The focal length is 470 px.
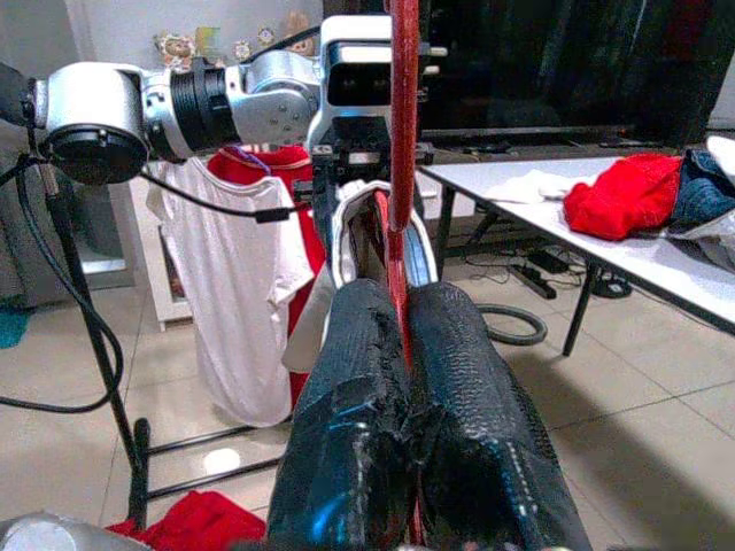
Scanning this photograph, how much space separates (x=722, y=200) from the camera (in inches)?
26.23

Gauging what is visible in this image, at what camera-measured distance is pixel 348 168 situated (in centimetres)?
28.7

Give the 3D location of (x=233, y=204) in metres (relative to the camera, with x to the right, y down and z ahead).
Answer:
(-0.260, -0.131, 0.911)

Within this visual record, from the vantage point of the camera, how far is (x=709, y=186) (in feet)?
2.26

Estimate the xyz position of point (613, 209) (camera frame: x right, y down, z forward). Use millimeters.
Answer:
(415, -104, 768)

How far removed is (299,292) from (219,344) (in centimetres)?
24.6

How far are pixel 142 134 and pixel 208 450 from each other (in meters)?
1.02

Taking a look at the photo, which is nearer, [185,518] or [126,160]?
[126,160]

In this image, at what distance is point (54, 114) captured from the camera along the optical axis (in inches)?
11.86

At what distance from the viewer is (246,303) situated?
96.6cm

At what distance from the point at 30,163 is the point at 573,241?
737 mm

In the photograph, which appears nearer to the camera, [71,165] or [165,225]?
[71,165]

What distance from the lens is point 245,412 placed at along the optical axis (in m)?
1.09

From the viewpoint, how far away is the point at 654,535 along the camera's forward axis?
0.96m

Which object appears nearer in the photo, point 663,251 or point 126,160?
point 126,160

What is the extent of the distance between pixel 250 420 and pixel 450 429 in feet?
3.71

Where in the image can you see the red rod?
(402,138)

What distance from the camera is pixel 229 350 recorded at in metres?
1.03
